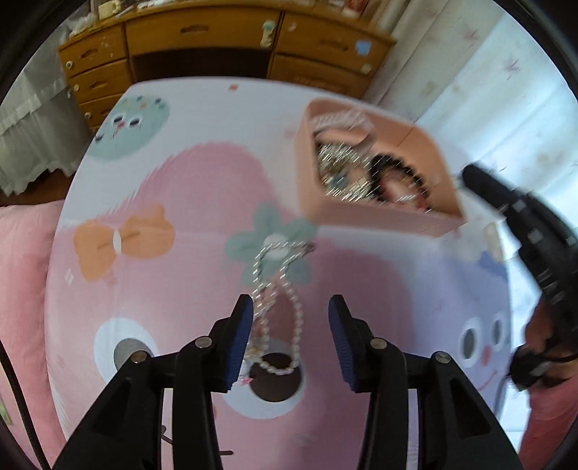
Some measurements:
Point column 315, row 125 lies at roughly 0.178 m from the camera.
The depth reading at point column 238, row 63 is 0.682 m.
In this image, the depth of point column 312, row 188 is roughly 0.159 m.
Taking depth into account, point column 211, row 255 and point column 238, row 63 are 0.938 m apart.
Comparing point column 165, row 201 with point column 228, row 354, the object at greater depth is point column 165, row 201.
